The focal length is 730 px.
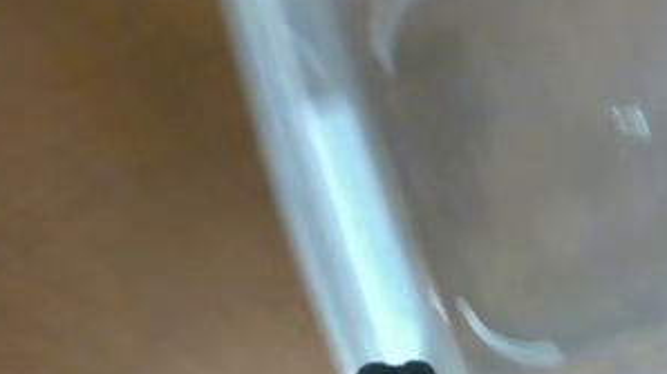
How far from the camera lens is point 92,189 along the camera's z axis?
283 mm

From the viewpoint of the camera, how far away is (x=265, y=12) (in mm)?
264

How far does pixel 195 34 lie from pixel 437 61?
89 millimetres

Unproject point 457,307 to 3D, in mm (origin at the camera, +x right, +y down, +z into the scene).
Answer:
(47, 45, 270)

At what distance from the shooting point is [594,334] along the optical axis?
0.264 m

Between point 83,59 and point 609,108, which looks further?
point 83,59

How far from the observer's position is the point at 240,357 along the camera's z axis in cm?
28.5

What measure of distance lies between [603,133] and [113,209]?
7.23 inches

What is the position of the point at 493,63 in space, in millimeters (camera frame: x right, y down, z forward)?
(58, -44, 255)

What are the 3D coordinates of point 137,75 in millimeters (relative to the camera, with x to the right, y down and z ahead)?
(-72, -42, 274)

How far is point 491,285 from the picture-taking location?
267mm

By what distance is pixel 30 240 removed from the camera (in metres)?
0.290

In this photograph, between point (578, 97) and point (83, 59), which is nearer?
point (578, 97)

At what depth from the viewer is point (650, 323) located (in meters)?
0.261

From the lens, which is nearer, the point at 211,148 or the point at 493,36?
the point at 493,36

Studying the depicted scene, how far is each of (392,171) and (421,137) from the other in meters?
0.016

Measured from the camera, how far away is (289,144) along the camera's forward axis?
27.0 cm

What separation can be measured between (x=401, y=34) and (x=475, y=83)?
0.032m

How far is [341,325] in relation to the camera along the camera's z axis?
0.909 ft

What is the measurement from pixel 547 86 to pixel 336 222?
91mm

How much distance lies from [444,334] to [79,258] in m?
0.141
